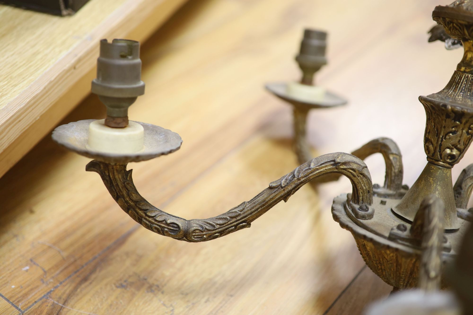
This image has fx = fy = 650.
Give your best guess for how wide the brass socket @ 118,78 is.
~30 mm.

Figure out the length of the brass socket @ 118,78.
~53 mm.

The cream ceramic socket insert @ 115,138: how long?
~34 mm.

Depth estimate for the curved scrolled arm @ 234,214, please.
~450 mm.

